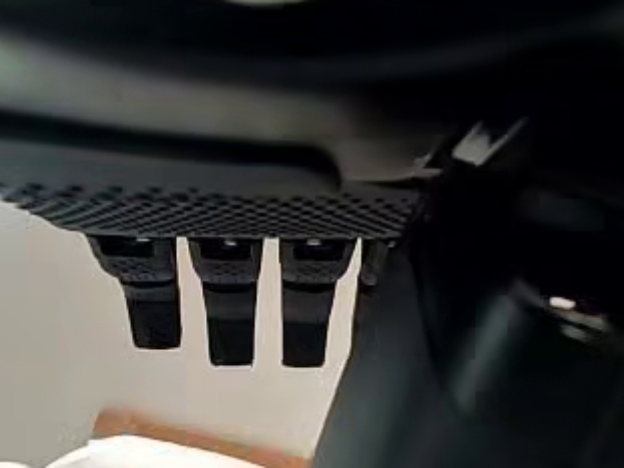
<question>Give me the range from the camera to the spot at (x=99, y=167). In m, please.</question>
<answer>0.065 meters</answer>
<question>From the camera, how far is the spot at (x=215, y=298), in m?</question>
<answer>0.173 meters</answer>
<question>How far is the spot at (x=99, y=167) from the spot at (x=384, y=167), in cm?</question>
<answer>2.9 centimeters</answer>
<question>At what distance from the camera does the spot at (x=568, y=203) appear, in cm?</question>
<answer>5.7 centimeters</answer>
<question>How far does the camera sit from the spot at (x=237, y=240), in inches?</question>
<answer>5.5 inches</answer>
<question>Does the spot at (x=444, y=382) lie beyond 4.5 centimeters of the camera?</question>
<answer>yes</answer>
